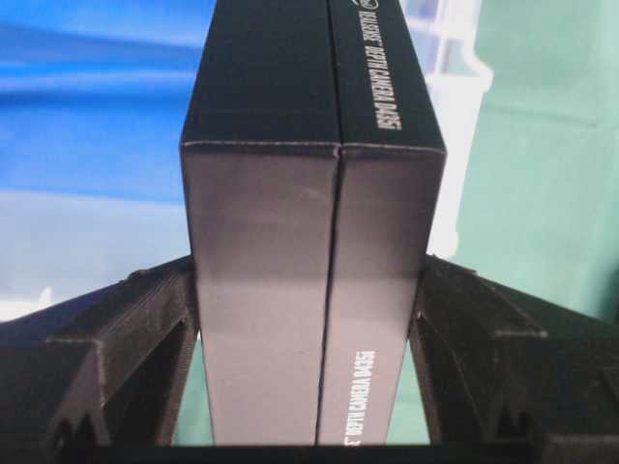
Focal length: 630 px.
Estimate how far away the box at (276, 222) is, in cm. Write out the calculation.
Actual size: about 2.6 cm
Endpoints: (189, 222), (331, 222)
Size in pixels = 331 - 189 = 142 px
Depth = focal length * actual size / size in pixels = 630 * 2.6 / 142 = 11.5 cm
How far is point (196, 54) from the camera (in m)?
0.38
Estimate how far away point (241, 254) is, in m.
0.12
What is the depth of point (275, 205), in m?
0.11
